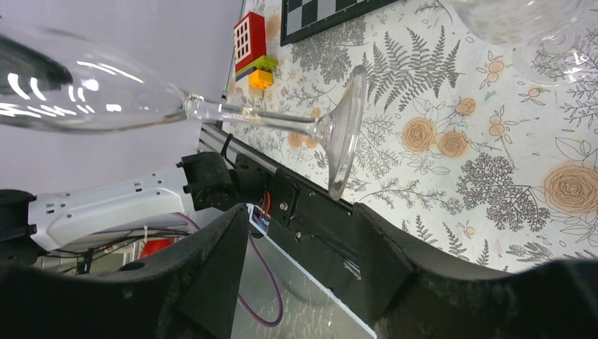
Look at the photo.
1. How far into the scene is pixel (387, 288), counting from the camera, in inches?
3.6 in.
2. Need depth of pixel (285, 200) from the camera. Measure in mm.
512 mm.
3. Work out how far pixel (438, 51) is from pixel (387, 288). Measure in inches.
12.6 in.
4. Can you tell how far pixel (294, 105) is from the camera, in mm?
512 mm.
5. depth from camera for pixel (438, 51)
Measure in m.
0.333 m.
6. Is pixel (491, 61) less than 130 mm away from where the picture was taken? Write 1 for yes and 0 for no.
0
